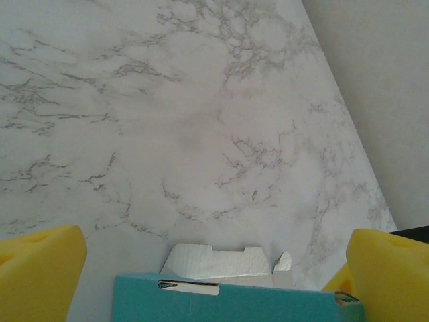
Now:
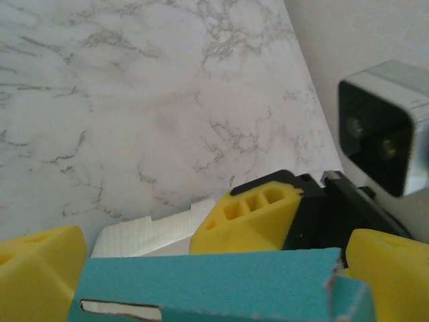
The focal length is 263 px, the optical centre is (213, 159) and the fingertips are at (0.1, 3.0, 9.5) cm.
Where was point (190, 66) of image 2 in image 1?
[211, 87]
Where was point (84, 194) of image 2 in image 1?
[114, 209]
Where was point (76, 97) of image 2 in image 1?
[108, 122]
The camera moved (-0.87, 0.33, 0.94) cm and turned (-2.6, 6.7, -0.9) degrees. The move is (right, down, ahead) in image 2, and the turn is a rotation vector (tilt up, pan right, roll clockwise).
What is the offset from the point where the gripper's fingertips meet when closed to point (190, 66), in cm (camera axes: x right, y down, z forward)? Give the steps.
Same point in image 1: (211, 87)
Lens distortion: small
Without the rotation = (211, 87) rotated by (2.6, -6.7, 0.9) degrees = (181, 73)
Parallax in x = 181 - 190 = -9 px, too small to triangulate
Depth ≈ 25.6 cm
Right of the camera = (x - centre x) * depth / focal length = (190 - 213) * 25.6 / 263 = -2.2 cm
Down from the camera = (y - centre y) * depth / focal length = (66 - 159) * 25.6 / 263 = -9.1 cm
From the fingertips = (right, down, depth) - fingertips = (-2.2, -9.1, 25.6) - (0.1, 3.0, 9.5) = (-2.3, -12.1, 16.1) cm
Would the fingertips close on that exact spot? no
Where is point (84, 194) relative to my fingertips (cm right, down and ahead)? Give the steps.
Same point in image 1: (114, 209)
Lens distortion: small
Without the rotation = (114, 209) rotated by (2.6, -6.7, 0.9) degrees = (77, 197)
Parallax in x = 77 - 84 = -7 px, too small to triangulate
Depth ≈ 15.3 cm
Right of the camera = (x - centre x) * depth / focal length = (84 - 213) * 15.3 / 263 = -7.5 cm
Down from the camera = (y - centre y) * depth / focal length = (194 - 159) * 15.3 / 263 = 2.0 cm
From the fingertips = (right, down, depth) - fingertips = (-7.5, 2.0, 15.3) - (0.1, 3.0, 9.5) = (-7.6, -1.0, 5.8) cm
Would the fingertips close on that exact spot? no
